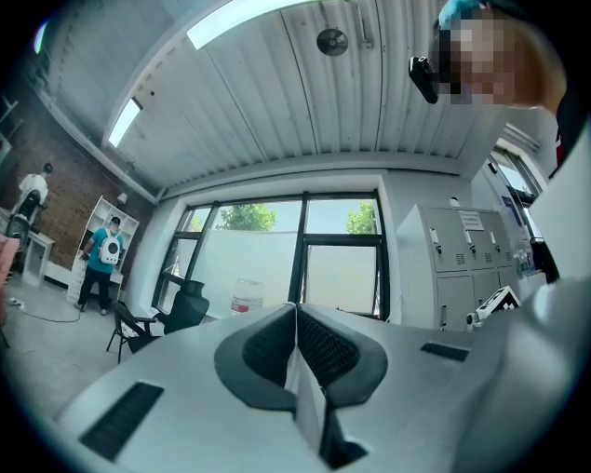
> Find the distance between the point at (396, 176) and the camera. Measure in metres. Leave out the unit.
1.48
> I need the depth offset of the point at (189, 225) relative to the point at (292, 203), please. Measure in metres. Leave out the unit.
0.65
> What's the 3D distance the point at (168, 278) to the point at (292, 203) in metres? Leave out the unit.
2.87
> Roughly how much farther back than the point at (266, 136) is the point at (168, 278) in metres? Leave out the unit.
0.59
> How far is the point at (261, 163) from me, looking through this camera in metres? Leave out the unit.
2.04
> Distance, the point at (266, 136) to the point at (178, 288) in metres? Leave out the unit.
3.07
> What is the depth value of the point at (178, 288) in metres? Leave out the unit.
2.19
